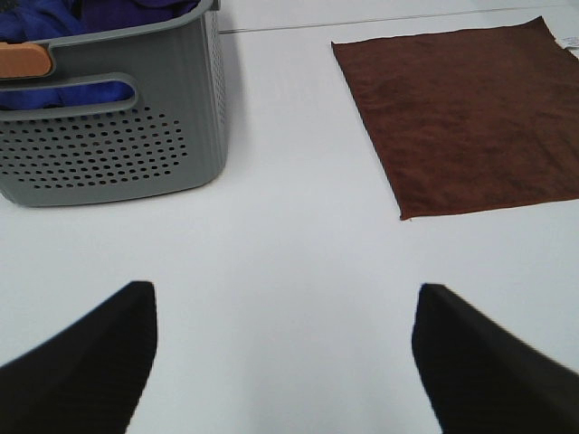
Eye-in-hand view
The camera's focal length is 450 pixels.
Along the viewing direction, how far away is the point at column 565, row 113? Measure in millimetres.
Approximately 557 mm.
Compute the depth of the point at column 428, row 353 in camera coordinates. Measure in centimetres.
Approximately 11.1 cm.
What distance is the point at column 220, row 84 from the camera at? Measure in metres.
Approximately 0.494 m.
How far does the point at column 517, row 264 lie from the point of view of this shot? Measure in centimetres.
Approximately 41.8 cm.
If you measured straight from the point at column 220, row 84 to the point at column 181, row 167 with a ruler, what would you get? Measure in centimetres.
Approximately 11.1 cm.
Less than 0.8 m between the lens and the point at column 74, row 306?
Yep.
